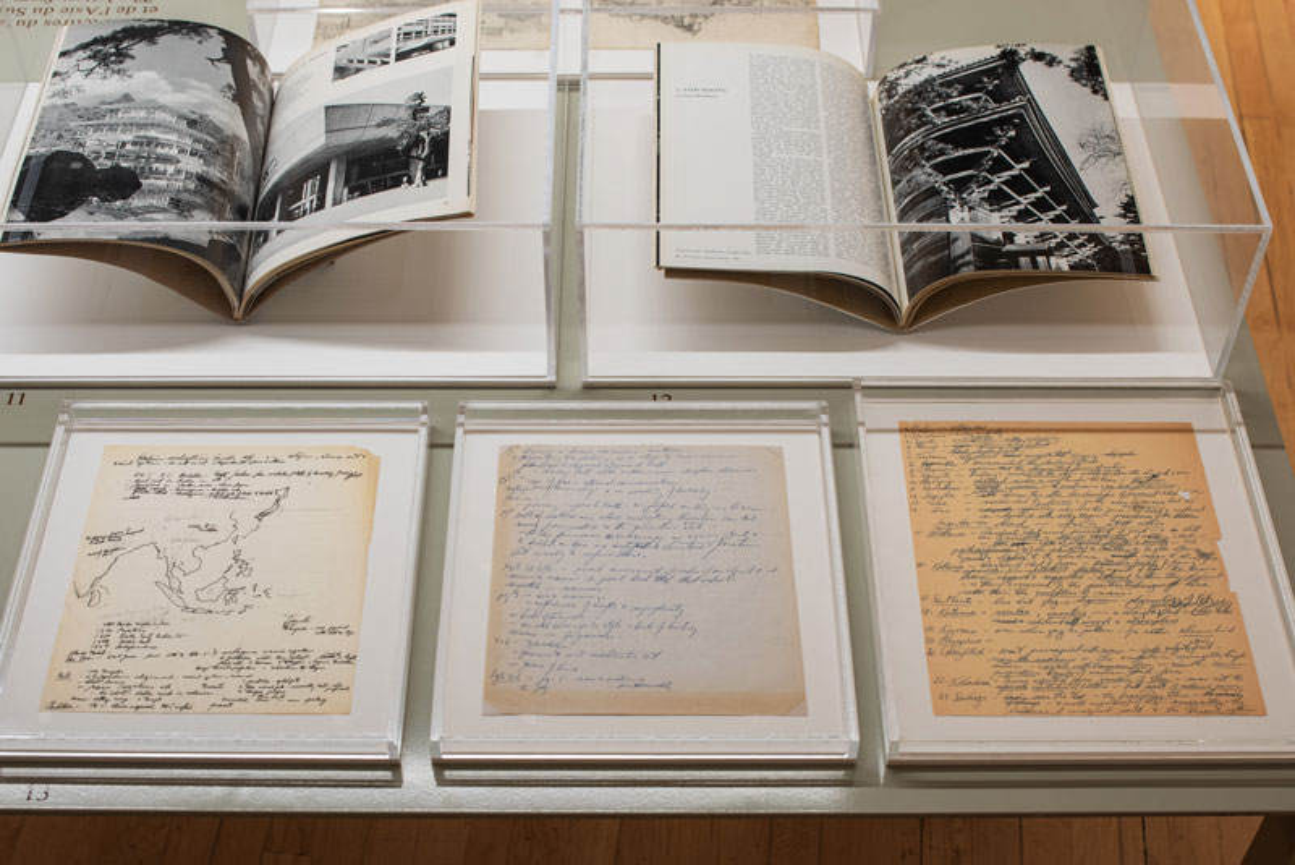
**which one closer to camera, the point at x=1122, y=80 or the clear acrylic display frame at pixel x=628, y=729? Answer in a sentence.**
The clear acrylic display frame at pixel x=628, y=729 is closer.

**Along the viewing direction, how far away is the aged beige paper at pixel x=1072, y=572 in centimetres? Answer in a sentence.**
The aged beige paper at pixel x=1072, y=572 sits about 108.8 centimeters away.

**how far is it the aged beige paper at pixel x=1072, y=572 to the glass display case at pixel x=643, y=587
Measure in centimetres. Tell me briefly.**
Roughly 29.7 centimeters.

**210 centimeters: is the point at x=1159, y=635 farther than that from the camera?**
no

